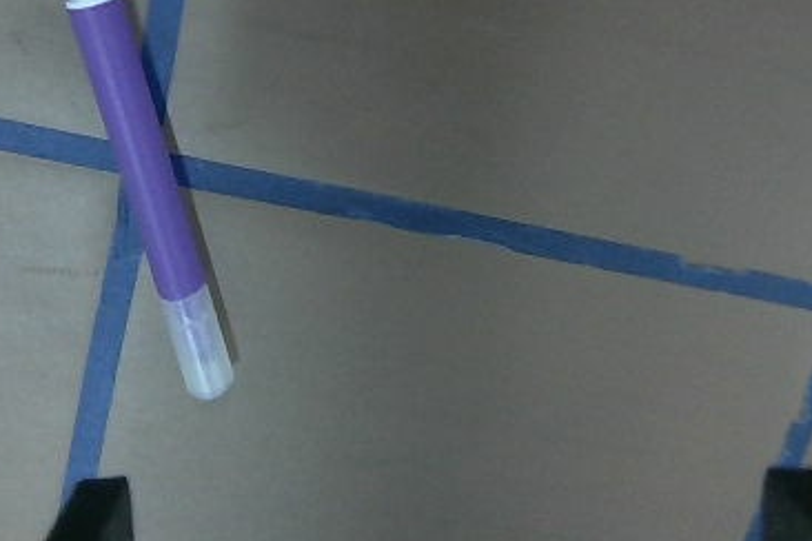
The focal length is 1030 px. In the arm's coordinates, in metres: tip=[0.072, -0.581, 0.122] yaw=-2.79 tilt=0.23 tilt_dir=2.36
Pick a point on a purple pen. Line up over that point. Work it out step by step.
Purple pen: at (100, 23)
Going straight down, the gripper lands at: (350, 146)
Offset right in the picture ≈ -0.069 m
Offset up in the picture ≈ 0.044 m
Picture right, in the arm's axes = (cos(yaw), sin(yaw)) = (cos(-2.79), sin(-2.79)) = (-0.939, -0.344)
Picture up, in the arm's axes = (-sin(yaw), cos(yaw)) = (0.344, -0.939)
Move = offset right · picture right + offset up · picture up = -0.069 · (-0.939, -0.344) + 0.044 · (0.344, -0.939) = (0.080, -0.018) m
Target = tip + move = (0.072, -0.581) + (0.080, -0.018) = (0.152, -0.599) m
Distance to move = √(0.080² + (-0.018)²) = 0.082 m
Lined up before moving (within 0.02 m)? 0.082 ≥ 0.02, so no
